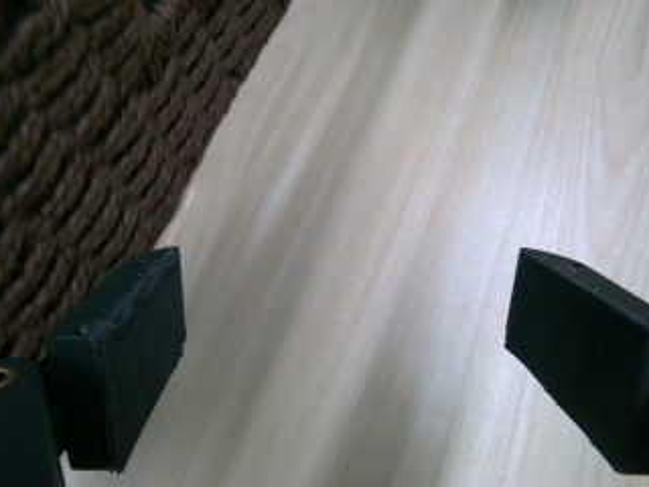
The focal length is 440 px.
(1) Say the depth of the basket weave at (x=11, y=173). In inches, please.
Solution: 4.2 inches.
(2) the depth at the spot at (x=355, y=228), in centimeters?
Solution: 19.1 centimeters.
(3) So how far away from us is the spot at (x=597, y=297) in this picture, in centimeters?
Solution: 7.6 centimeters.
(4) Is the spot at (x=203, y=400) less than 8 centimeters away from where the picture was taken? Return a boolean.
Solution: False
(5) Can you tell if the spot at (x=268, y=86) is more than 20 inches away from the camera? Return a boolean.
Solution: False
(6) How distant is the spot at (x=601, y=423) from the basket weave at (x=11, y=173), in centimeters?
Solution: 13.8 centimeters.
